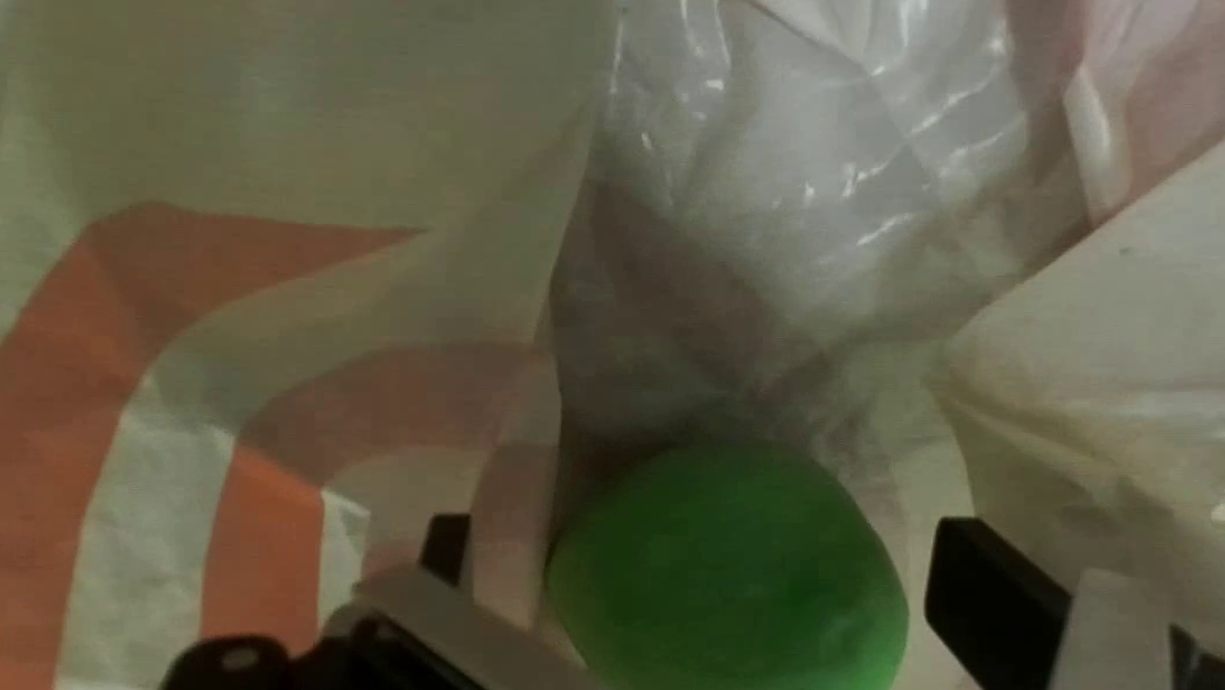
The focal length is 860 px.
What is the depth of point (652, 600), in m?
0.172
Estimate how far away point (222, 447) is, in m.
0.182
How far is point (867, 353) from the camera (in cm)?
20.8
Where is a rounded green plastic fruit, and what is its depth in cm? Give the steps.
Location: (728, 599)
Edges: (547, 592), (902, 592)
Span in pixels = 902 - 547 = 355 px
True span ≈ 7.5 cm
Distance from the camera = focal length × true span / span in pixels = 860 × 7.5 / 355 = 18.2 cm
